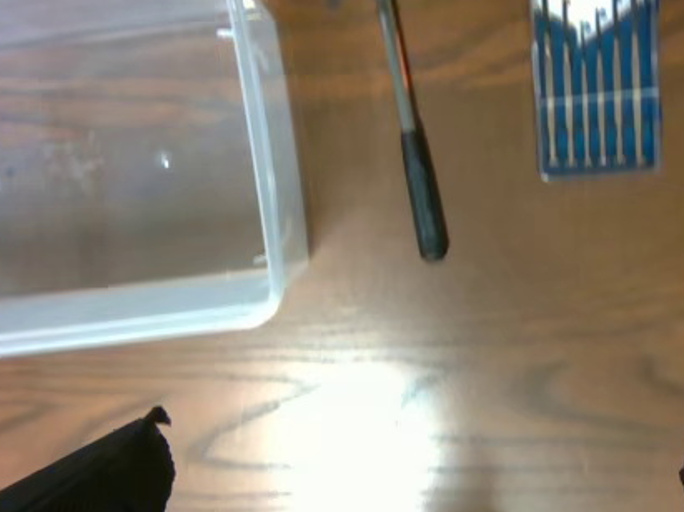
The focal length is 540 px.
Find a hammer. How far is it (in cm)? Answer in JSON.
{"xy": [425, 223], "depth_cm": 34.0}
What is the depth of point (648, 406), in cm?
35.6
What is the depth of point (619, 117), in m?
0.325
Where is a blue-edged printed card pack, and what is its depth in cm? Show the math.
Location: (591, 2)
Opposite edges: (534, 74), (655, 70)
Size in the image = √((655 − 534)² + (74 − 70)²) = 121 px
Real size ≈ 7.1 cm
Depth = focal length × real size ÷ size in the image = 540 × 7.1 ÷ 121 = 31.7 cm
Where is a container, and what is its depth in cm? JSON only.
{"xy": [100, 220], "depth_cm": 35.3}
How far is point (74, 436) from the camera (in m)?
0.381
